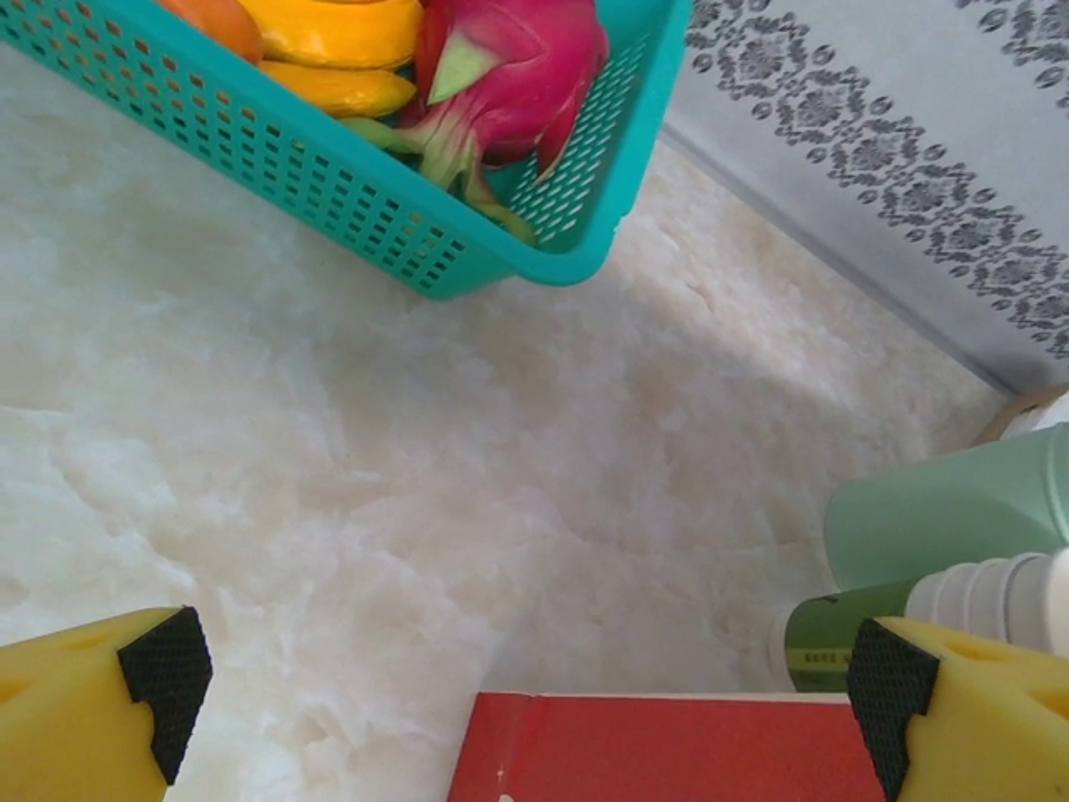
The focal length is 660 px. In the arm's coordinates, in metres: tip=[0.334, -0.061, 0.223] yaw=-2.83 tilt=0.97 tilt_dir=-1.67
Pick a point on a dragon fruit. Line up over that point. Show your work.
Dragon fruit: pixel (506, 67)
Where the gripper would land: (263, 671)
Error right in the image ≈ 0.052 m
Error up in the image ≈ 0.267 m
Image right, in the arm's axes = (cos(yaw), sin(yaw)) = (cos(-2.83), sin(-2.83)) = (-0.952, -0.307)
Image up, in the arm's axes = (-sin(yaw), cos(yaw)) = (0.307, -0.952)
Move = error right × image right + error up × image up = 0.052 × (-0.952, -0.307) + 0.267 × (0.307, -0.952) = (0.032, -0.270) m
Target = tip + move = (0.334, -0.061) + (0.032, -0.270) = (0.366, -0.331) m
Length of the move = √(0.032² + (-0.270)²) = 0.272 m
Already lined up (within 0.02 m)? 0.272 ≥ 0.02, so no
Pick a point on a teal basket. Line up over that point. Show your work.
Teal basket: pixel (124, 50)
Where the gripper would land: (263, 671)
Error right in the image ≈ -0.097 m
Error up in the image ≈ 0.219 m
Image right, in the arm's axes = (cos(yaw), sin(yaw)) = (cos(-2.83), sin(-2.83)) = (-0.952, -0.307)
Image up, in the arm's axes = (-sin(yaw), cos(yaw)) = (0.307, -0.952)
Move = error right × image right + error up × image up = -0.097 × (-0.952, -0.307) + 0.219 × (0.307, -0.952) = (0.160, -0.179) m
Target = tip + move = (0.334, -0.061) + (0.160, -0.179) = (0.494, -0.240) m
Length of the move = √(0.160² + (-0.179)²) = 0.240 m
Already lined up (within 0.02 m)? 0.240 ≥ 0.02, so no
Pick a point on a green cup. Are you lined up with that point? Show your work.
Green cup: pixel (986, 502)
Where the gripper would land: (263, 671)
Error right in the image ≈ 0.342 m
Error up in the image ≈ 0.089 m
Image right, in the arm's axes = (cos(yaw), sin(yaw)) = (cos(-2.83), sin(-2.83)) = (-0.952, -0.307)
Image up, in the arm's axes = (-sin(yaw), cos(yaw)) = (0.307, -0.952)
Move = error right × image right + error up × image up = 0.342 × (-0.952, -0.307) + 0.089 × (0.307, -0.952) = (-0.298, -0.190) m
Target = tip + move = (0.334, -0.061) + (-0.298, -0.190) = (0.036, -0.251) m
Length of the move = √((-0.298)² + (-0.190)²) = 0.353 m
Lined up (within 0.02 m)? 0.353 ≥ 0.02, so no
